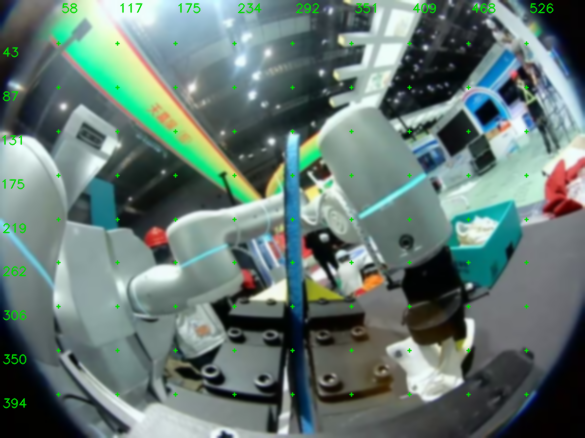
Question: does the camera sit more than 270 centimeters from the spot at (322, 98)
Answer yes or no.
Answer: yes

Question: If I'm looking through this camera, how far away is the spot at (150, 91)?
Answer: 307 centimeters

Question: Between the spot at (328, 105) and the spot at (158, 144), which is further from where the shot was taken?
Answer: the spot at (328, 105)

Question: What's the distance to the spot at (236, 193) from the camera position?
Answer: 811 centimeters

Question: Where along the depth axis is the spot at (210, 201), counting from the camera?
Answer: 751 centimeters

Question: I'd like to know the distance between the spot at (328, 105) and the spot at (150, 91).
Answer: 627 centimeters

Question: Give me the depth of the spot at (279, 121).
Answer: 673 centimeters

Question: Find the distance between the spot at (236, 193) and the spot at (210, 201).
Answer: 118 centimeters

